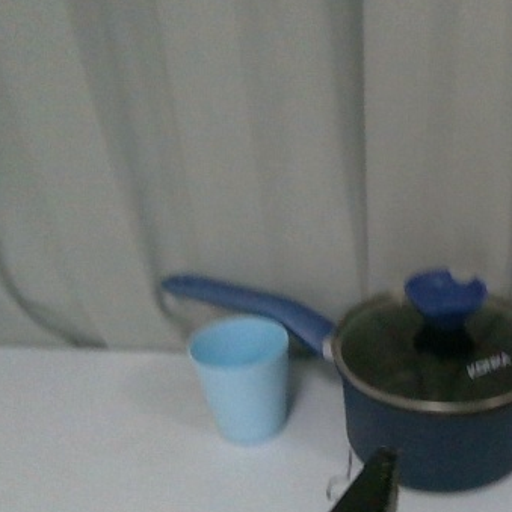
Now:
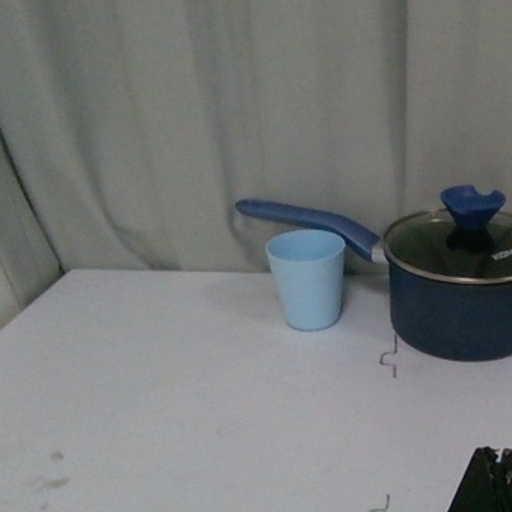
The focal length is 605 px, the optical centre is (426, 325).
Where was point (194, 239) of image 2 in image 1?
[116, 318]
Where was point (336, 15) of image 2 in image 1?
[272, 60]
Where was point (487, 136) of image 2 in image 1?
[467, 207]
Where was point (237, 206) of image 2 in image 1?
[164, 284]
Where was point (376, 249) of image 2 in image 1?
[327, 346]
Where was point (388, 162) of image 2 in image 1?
[346, 235]
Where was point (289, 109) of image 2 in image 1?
[219, 173]
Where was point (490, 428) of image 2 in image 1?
out of view
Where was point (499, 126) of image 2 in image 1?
[482, 194]
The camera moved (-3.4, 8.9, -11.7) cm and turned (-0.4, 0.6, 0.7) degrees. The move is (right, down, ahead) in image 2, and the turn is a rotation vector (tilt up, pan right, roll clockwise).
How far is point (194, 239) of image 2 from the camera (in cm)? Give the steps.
In image 1: (116, 318)
Lens distortion: small
Without the rotation = (116, 318) rotated by (0.4, -0.6, -0.7) degrees = (108, 318)
Disparity in x = 108 − 194 = -86 px
Pixels from centre = 108 − 426 = -318 px
Depth = (focal length × move right − pixels from centre × move ahead) / disparity = (605 × (-3.4) − (-318) × (-11.7)) / (-86) = (-2057 − 3720.6) / (-86) = -5777.6 / (-86) = 67.2 cm
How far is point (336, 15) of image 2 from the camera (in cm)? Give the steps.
In image 1: (272, 60)
Lens distortion: small
Without the rotation = (272, 60) rotated by (0.4, -0.6, -0.7) degrees = (261, 56)
Disparity in x = 261 − 336 = -75 px
Pixels from centre = 261 − 426 = -165 px
Depth = (focal length × move right − pixels from centre × move ahead) / disparity = (605 × (-3.4) − (-165) × (-11.7)) / (-75) = (-2057 − 1930.5) / (-75) = -3987.5 / (-75) = 53.2 cm
